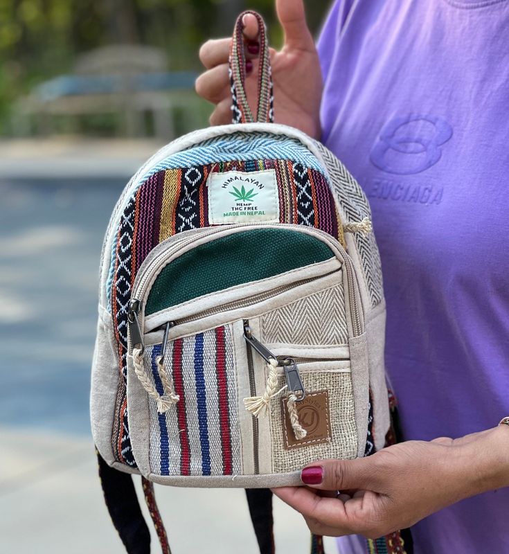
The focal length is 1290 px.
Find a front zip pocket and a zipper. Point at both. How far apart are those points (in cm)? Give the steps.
Front zip pocket: pixel (253, 361), depth ≈ 88.2 cm
Zipper: pixel (210, 231), depth ≈ 87.9 cm
Gap across the image ≈ 9.3 cm
Depth gap = 88.2 − 87.9 = 0.3 cm
Straight-line distance = √(gap across the image² + depth gap²) = √(9.3² + 0.3²) = 9.3 cm
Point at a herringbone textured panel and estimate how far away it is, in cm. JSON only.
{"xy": [356, 213], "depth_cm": 92.1}
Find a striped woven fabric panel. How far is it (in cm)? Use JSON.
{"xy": [186, 213], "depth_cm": 88.7}
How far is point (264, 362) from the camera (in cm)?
88.1
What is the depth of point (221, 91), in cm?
107.7
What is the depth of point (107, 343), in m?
0.910
